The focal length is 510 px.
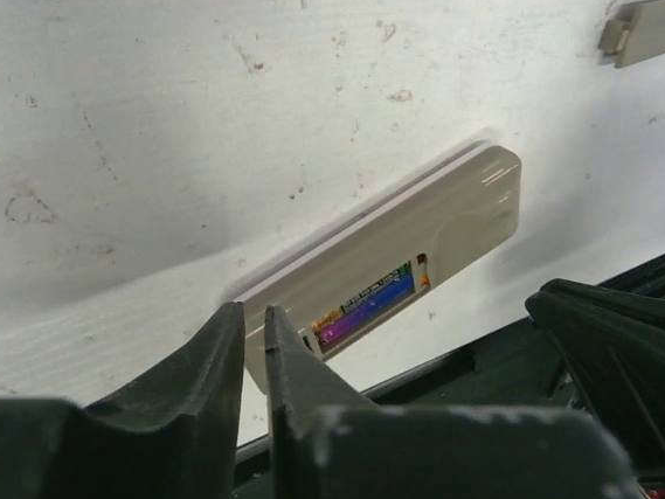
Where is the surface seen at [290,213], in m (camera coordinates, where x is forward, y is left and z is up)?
(0.177, 0.015, 0.013)

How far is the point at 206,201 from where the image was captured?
15.5 cm

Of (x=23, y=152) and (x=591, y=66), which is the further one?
(x=591, y=66)

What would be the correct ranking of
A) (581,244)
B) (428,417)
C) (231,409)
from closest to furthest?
(428,417), (231,409), (581,244)

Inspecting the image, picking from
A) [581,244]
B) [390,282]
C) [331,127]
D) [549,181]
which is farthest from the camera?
[581,244]

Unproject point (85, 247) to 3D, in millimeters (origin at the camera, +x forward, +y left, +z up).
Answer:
(140, 72, 1)

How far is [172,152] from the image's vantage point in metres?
0.140

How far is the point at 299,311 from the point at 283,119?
0.066 meters

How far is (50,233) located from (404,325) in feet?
0.568

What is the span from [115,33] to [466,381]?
0.292m

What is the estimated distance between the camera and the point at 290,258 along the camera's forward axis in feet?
0.619

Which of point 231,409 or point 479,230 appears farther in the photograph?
point 479,230

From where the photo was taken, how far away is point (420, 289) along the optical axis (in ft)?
0.683

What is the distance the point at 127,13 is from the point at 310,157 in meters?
0.072

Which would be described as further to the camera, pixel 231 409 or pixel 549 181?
pixel 549 181

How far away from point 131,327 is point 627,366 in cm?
18.9

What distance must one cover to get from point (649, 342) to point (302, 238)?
0.442 feet

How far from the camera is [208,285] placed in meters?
0.173

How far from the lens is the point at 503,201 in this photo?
211 mm

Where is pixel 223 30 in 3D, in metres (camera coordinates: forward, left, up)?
(0.131, 0.029, 0.058)

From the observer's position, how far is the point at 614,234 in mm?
331

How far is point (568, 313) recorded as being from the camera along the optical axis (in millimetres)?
223

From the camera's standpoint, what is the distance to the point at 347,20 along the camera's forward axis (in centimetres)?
15.1
